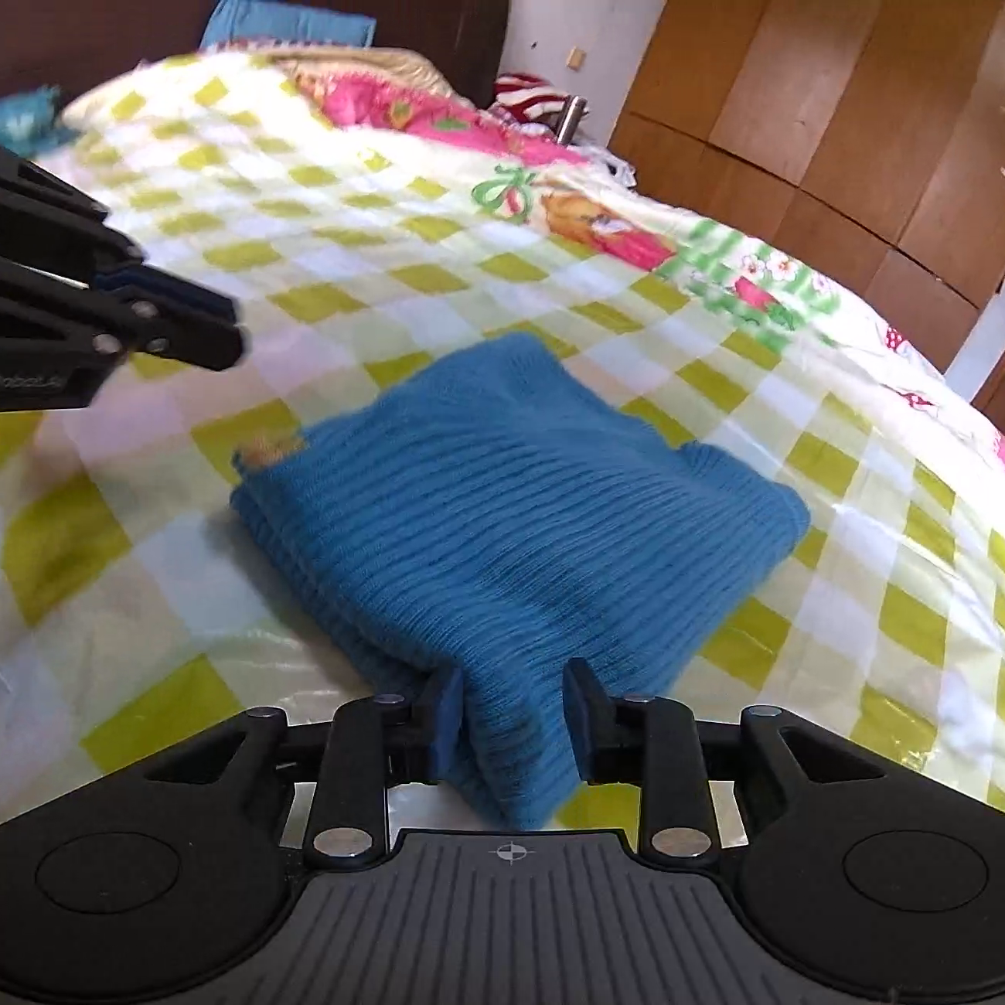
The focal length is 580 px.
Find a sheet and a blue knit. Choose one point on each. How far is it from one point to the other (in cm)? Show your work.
Sheet: at (89, 608), depth: about 16.8 cm
Blue knit: at (502, 525), depth: about 16.6 cm
Difference in the image plane: about 15.5 cm
Depth difference = 16.8 - 16.6 = 0.2 cm
Total distance = sqrt(difference in the image plane^2 + depth difference^2) = sqrt(15.5^2 + 0.2^2) = 15.5 cm
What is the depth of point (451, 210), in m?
0.599
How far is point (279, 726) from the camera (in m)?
0.082
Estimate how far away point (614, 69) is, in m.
1.787
